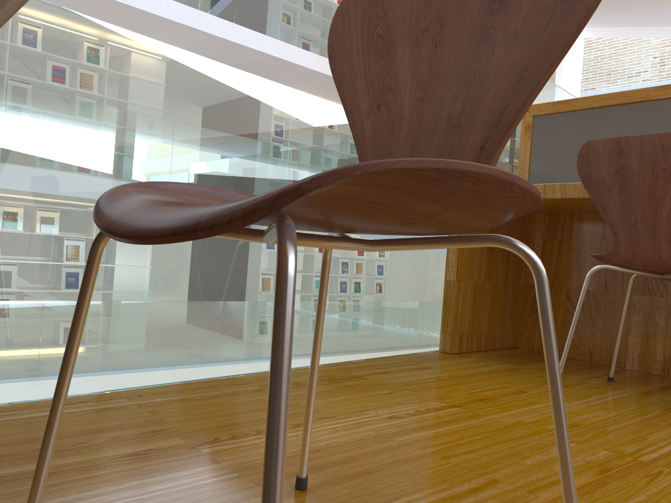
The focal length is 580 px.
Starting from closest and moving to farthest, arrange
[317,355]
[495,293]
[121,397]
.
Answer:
[317,355] → [121,397] → [495,293]

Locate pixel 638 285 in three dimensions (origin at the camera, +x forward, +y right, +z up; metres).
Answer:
(2.06, 1.07, -0.12)

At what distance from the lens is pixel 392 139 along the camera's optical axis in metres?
0.68

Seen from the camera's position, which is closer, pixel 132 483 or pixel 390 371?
pixel 132 483

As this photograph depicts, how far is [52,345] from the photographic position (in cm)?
114

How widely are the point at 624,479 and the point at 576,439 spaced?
8.1 inches

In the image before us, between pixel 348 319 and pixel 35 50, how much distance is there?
1086 mm

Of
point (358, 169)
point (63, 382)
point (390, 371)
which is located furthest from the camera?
point (390, 371)

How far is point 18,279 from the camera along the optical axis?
3.59 ft

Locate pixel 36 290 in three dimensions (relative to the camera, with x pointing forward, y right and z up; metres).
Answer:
(1.12, -0.58, -0.08)

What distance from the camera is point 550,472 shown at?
3.14ft

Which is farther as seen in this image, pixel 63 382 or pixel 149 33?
pixel 149 33

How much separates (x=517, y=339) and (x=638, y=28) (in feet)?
28.9

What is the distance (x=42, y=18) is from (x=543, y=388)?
1.50 m

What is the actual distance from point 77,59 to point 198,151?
0.32m

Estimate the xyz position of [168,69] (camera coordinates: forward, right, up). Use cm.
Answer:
(129, -37, 41)

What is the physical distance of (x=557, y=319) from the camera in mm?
2270

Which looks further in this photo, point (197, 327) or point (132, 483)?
point (197, 327)

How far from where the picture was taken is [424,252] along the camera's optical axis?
6.73 ft

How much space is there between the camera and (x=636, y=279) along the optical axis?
2.06 meters

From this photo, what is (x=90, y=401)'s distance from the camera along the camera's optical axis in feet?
3.80

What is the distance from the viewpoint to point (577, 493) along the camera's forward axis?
88 centimetres

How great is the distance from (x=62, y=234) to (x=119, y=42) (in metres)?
0.41
